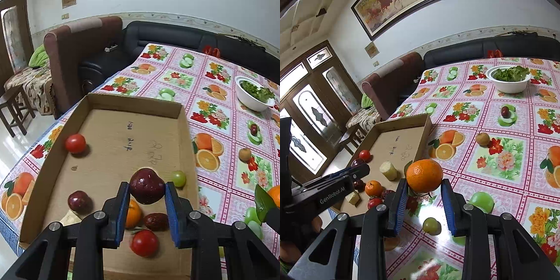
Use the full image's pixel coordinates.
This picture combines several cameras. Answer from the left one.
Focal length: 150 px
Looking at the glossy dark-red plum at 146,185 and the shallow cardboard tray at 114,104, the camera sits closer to the glossy dark-red plum.
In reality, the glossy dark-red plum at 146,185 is 2.9 centimeters wide.
